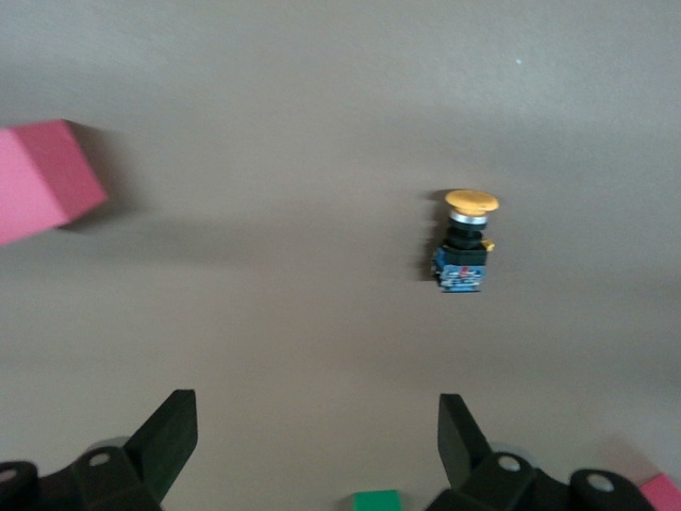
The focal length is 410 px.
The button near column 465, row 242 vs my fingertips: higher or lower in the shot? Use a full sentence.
The button near column 465, row 242 is higher in the shot.
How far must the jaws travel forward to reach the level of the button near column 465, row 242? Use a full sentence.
The remaining forward travel before the fingers are even with the button near column 465, row 242 is 157 mm.
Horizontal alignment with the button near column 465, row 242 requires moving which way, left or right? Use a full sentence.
Relative to my fingers, the button near column 465, row 242 is on my right.
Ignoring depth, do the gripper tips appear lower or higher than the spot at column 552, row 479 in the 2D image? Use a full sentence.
The gripper tips are higher in the 2D image.
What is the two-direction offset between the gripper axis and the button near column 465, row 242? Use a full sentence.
The alignment correction needed for the button near column 465, row 242 in the gripper's own frame is 103 mm right and 62 mm up.
